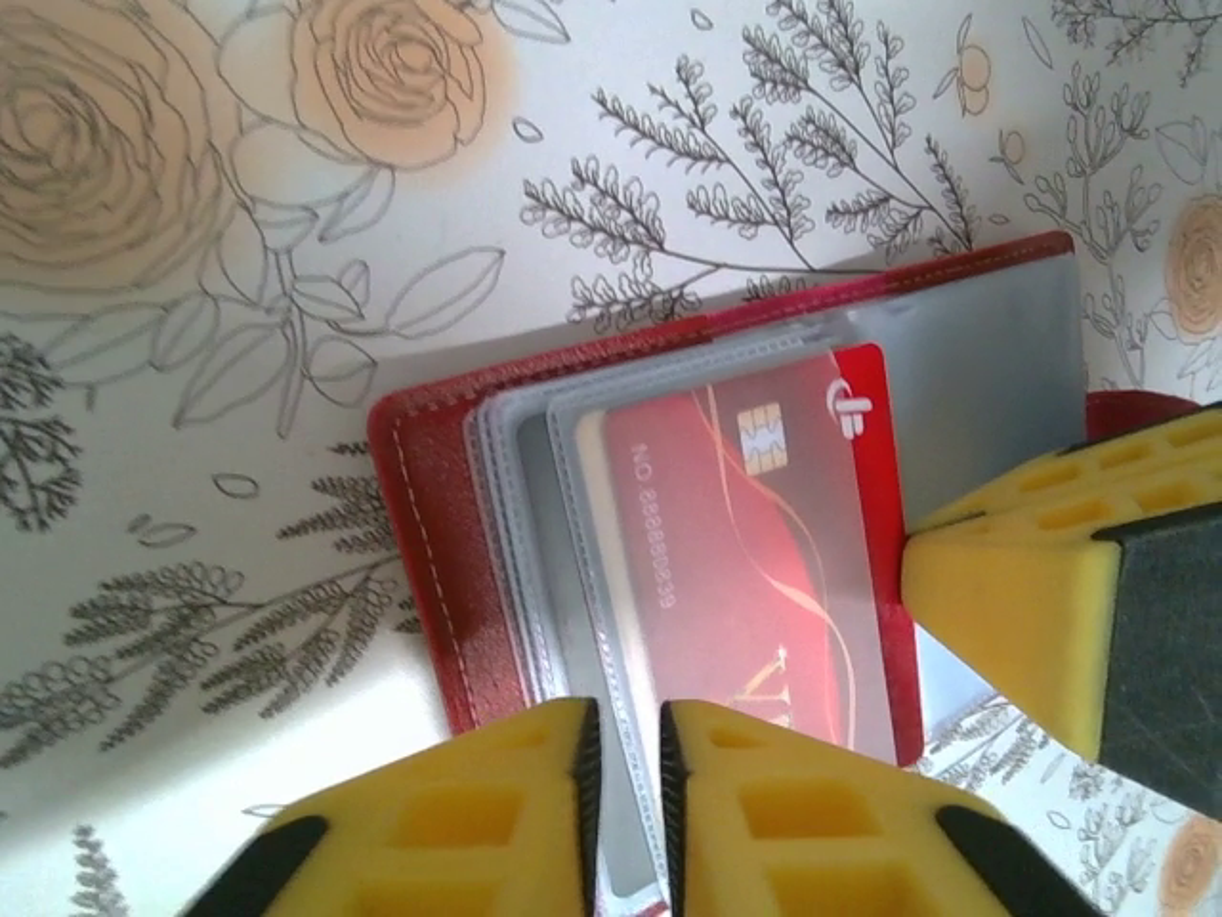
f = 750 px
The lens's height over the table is 4 inches.
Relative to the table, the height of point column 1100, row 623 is 2 inches.
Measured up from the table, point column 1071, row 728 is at 2 inches.
